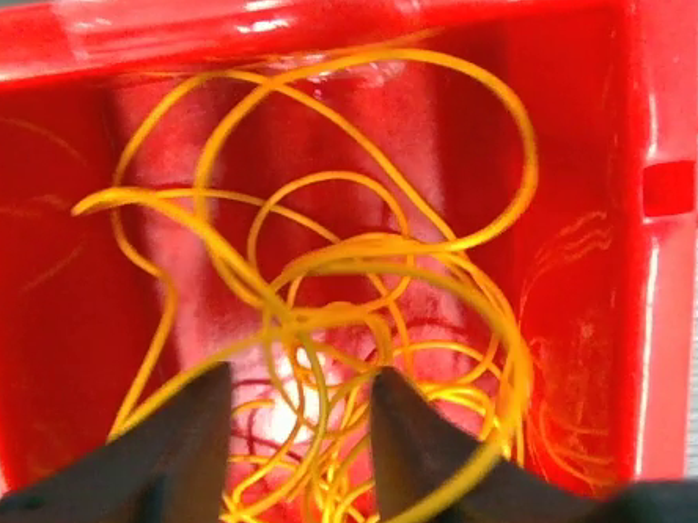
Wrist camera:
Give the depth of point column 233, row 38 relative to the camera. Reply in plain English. The camera is separated from point column 233, row 38 by 9 cm.
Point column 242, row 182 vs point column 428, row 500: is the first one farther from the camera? yes
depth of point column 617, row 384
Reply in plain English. Seen from the camera, point column 617, row 384 lies at a depth of 11 cm.
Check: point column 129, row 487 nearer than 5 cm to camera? no
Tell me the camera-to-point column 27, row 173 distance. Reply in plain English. In camera coordinates, point column 27, row 173 has a depth of 12 cm.
